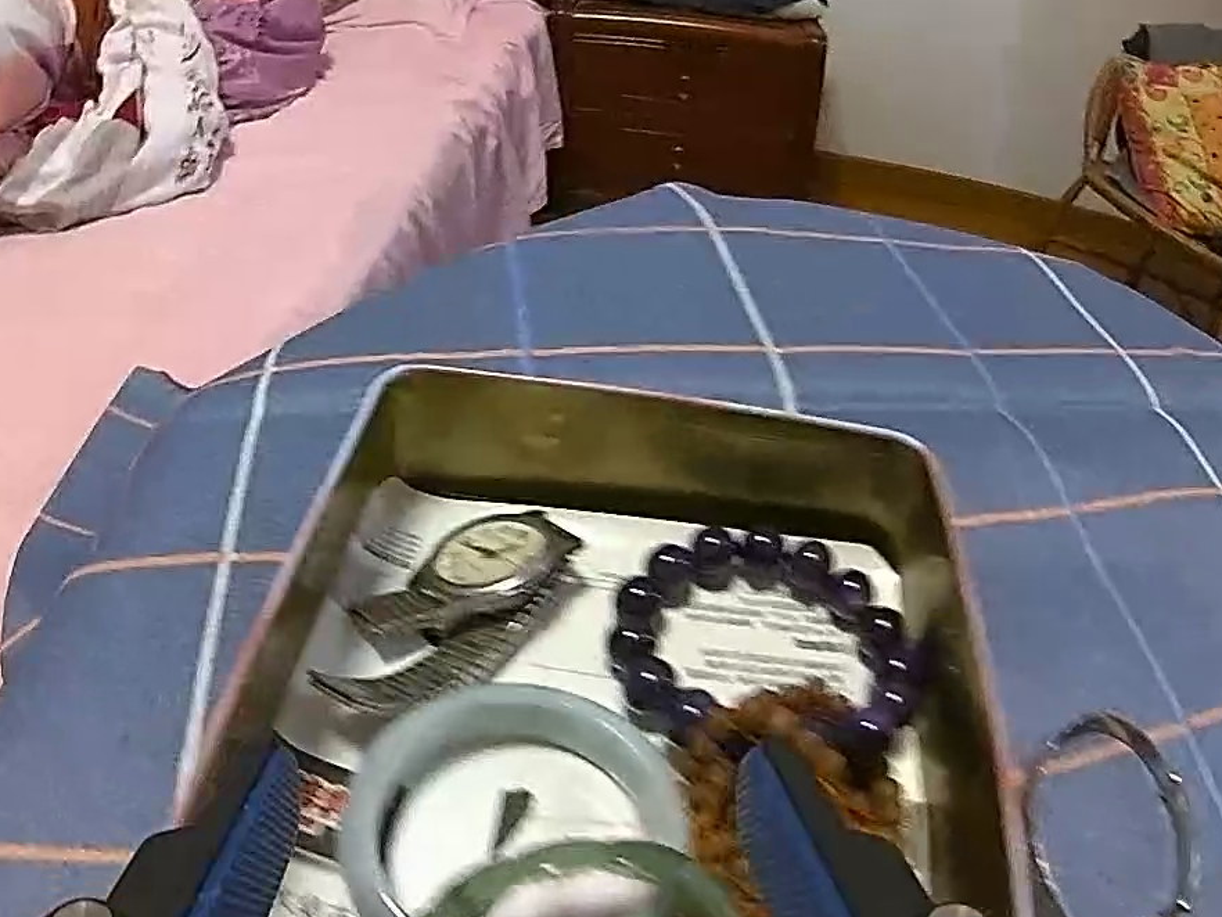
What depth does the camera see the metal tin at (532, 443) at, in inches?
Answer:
About 9.3 in.
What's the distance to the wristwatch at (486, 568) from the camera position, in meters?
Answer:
Estimated at 0.217 m.
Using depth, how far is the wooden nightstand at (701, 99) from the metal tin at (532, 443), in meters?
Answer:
Roughly 1.513 m in a straight line.
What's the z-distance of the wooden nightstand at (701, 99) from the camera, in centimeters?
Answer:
146.2 cm from the camera.
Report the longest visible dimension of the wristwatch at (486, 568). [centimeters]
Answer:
Maybe 5.4 cm.
